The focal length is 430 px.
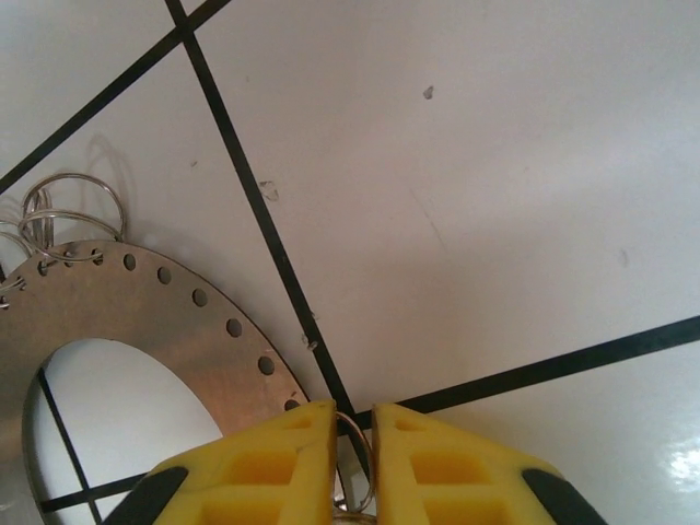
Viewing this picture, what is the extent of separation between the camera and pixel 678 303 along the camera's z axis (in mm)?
72

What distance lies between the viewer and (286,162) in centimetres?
9.6

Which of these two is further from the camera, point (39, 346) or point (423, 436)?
point (39, 346)

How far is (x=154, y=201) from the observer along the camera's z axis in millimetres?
111

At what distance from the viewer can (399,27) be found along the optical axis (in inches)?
3.26

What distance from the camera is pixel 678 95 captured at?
0.068 m

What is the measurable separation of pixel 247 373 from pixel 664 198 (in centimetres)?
9.0

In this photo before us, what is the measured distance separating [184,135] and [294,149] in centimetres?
3.1

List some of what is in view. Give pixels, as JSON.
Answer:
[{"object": "keyring", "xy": [123, 214]}]

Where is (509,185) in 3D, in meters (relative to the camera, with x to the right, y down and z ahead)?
(0.030, -0.015, 0.079)

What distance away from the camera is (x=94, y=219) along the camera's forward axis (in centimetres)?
11.8

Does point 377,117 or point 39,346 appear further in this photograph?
point 39,346

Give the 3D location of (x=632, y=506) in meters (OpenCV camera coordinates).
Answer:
(0.052, 0.044, 0.078)

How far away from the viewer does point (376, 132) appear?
0.286 ft

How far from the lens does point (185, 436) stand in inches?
4.62

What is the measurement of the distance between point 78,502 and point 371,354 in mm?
118

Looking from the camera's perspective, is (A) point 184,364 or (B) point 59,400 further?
(B) point 59,400

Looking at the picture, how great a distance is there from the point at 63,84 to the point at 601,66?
0.428ft
